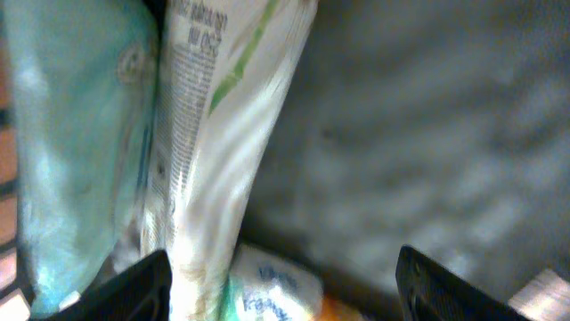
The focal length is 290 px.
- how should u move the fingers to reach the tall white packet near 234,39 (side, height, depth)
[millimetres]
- Left by 17 mm / up by 66 mm / forward by 39 mm.
